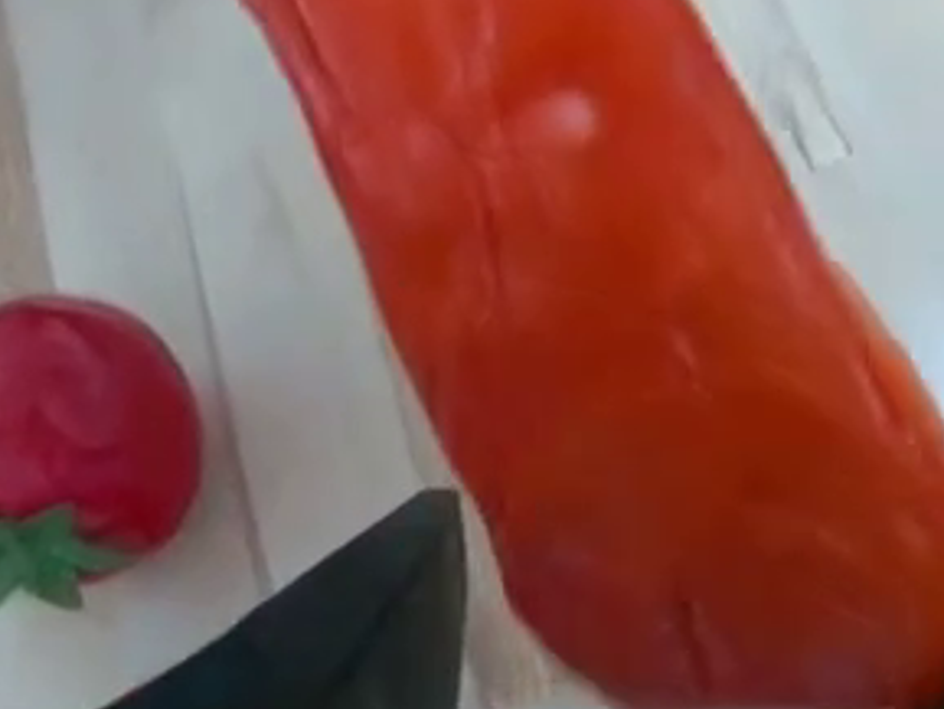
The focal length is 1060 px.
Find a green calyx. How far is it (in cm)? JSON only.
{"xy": [8, 560], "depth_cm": 22.7}
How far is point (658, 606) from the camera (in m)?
0.075
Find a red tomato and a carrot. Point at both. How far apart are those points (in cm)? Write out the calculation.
Red tomato: at (50, 455), depth ~ 22.1 cm
Carrot: at (690, 423), depth ~ 7.0 cm
Difference in the image plane ~ 11.8 cm
Depth difference = 22.1 - 7.0 = 15.1 cm
Straight-line distance = sqrt(difference in the image plane**2 + depth difference**2) = sqrt(11.8**2 + 15.1**2) = 19.2 cm
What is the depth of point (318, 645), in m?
0.071
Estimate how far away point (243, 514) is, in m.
0.273
